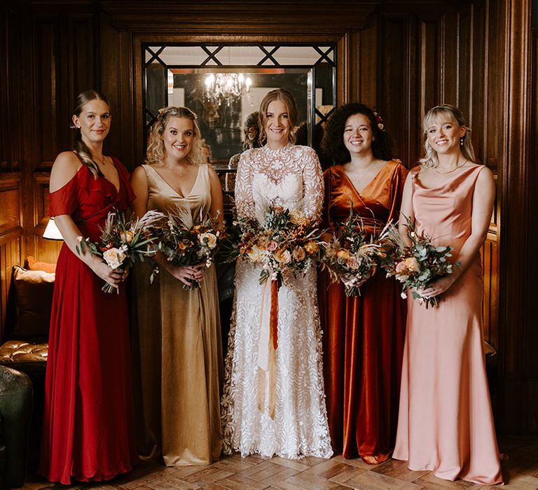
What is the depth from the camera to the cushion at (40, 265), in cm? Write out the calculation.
Edges: (24, 261), (55, 270)
Real span parallel to the image plane ≈ 20.8 cm
Apparent span = √((55 − 24)² + (270 − 261)²) = 32 px
Focal length ≈ 700 px
Depth = focal length × real span / apparent span = 700 × 20.8 / 32 = 455.0 cm
